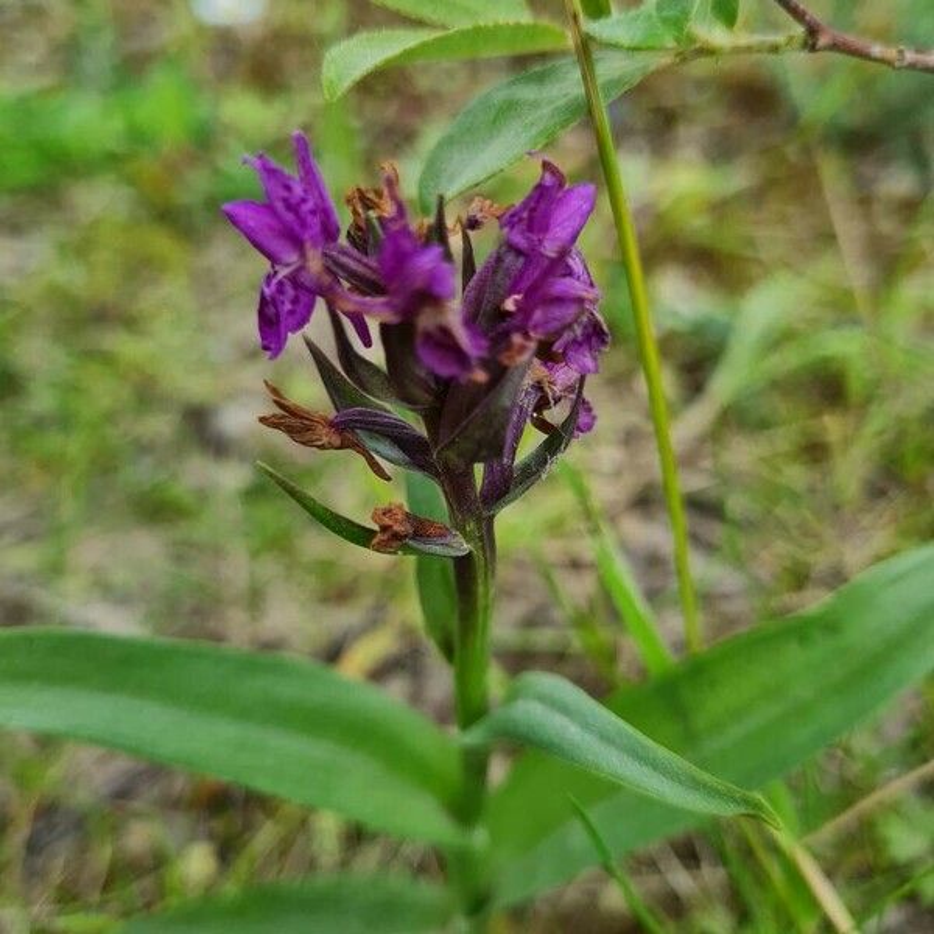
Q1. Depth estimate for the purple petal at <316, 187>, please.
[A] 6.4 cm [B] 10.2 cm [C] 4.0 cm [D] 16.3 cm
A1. D

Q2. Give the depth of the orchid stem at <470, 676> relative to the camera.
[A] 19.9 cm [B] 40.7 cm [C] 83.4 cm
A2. A

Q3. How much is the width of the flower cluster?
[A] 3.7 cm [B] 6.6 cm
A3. A

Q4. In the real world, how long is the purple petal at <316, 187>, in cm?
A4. 1.1 cm.

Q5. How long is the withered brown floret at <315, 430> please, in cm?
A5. 1.5 cm.

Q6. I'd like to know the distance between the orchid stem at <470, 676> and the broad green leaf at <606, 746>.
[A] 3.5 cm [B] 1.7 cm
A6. A

